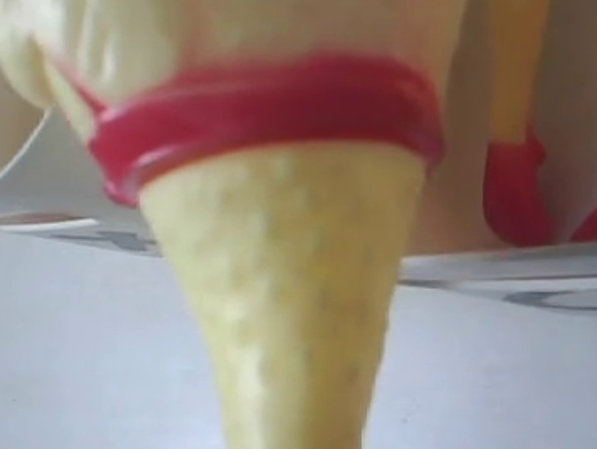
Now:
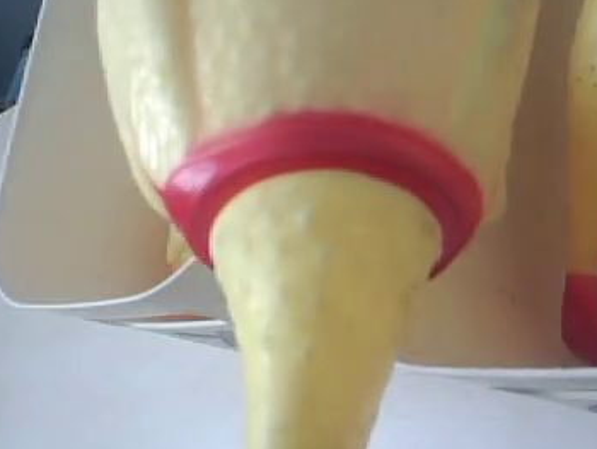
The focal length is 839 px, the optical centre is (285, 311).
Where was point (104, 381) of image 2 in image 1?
[4, 292]
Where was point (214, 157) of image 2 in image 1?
moved
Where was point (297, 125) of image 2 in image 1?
moved
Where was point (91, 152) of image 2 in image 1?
out of view
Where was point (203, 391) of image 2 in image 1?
[107, 299]
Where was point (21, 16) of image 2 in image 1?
out of view
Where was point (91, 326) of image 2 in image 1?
out of view
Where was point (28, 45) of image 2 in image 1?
out of view
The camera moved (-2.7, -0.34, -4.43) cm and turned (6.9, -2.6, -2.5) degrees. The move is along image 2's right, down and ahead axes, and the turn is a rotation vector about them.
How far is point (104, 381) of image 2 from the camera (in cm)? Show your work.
Match in image 1: (4, 292)
Lens distortion: small
Without the rotation = (4, 292) rotated by (-6.9, 2.6, 2.5) degrees = (44, 382)
Shift in x = 44 - 104 = -60 px
Pixels from centre = 44 - 285 = -241 px
Depth = (focal length * move right - pixels from centre * move ahead) / shift = (839 * (-2.7) - (-241) * (-4.43)) / (-60) = (-2265.3 - 1067.63) / (-60) = -3332.93 / (-60) = 55.5 cm
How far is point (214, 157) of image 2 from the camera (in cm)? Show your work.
Match in image 1: it moved, so can't triangulate
Depth by eye ≈ 11.6 cm
